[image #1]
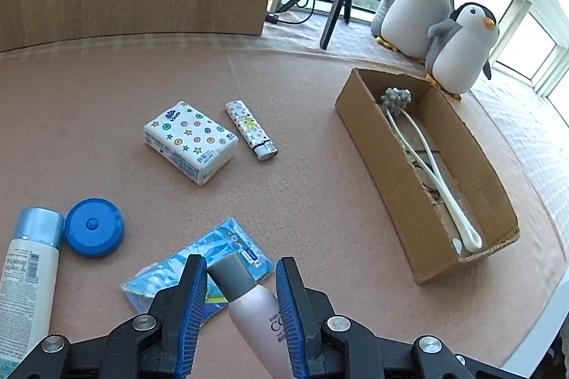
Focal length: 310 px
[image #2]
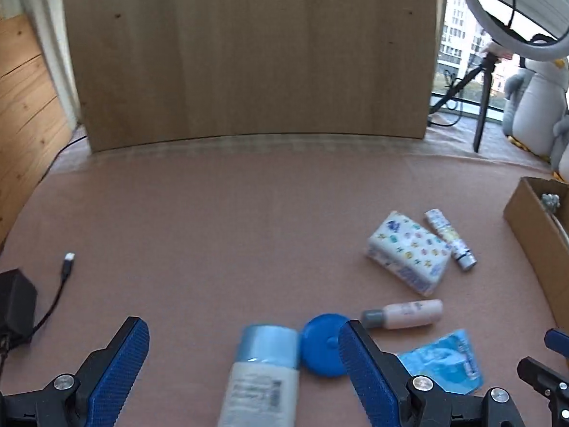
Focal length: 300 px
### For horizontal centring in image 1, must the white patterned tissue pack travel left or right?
right

